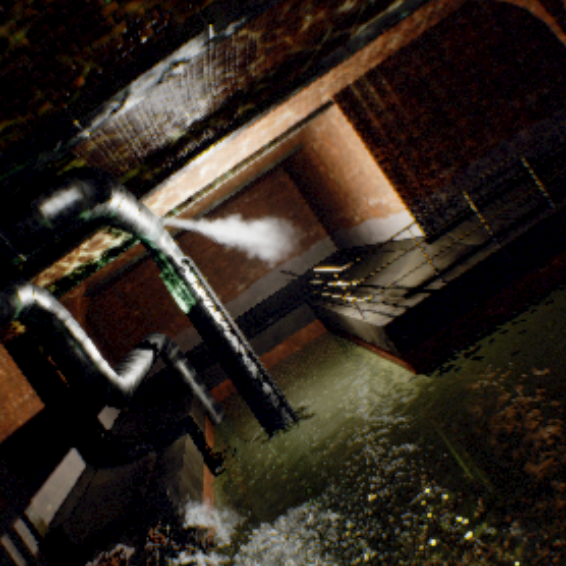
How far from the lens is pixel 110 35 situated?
15.0 feet

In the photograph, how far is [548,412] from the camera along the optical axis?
1349 centimetres

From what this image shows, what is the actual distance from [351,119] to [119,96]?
35.2 feet

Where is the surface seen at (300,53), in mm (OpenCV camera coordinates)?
(169, -3232, 9544)

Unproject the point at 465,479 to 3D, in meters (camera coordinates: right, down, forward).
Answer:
(3.91, 4.40, 15.07)

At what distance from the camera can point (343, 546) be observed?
16.8 metres

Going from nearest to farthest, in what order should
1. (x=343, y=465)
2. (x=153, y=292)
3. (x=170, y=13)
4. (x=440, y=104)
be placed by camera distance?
(x=170, y=13), (x=440, y=104), (x=343, y=465), (x=153, y=292)

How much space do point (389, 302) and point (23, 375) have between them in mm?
8300

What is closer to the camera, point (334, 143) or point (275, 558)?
point (275, 558)

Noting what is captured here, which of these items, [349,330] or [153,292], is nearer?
[349,330]

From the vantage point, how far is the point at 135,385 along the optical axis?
11332 millimetres

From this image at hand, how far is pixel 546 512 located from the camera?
13.0 metres

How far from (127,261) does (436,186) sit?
366 inches

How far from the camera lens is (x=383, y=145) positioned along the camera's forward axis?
50.3ft

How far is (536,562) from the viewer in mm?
12262

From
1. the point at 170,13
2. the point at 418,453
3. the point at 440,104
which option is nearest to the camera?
the point at 170,13

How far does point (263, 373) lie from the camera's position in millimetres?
14890

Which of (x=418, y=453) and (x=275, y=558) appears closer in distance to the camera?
(x=275, y=558)

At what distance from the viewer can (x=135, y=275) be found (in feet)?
80.4

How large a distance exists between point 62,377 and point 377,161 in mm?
9530

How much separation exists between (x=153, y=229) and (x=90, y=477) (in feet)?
18.4

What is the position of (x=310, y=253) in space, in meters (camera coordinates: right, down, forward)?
(0.86, -1.07, 25.27)

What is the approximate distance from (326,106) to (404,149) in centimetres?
199
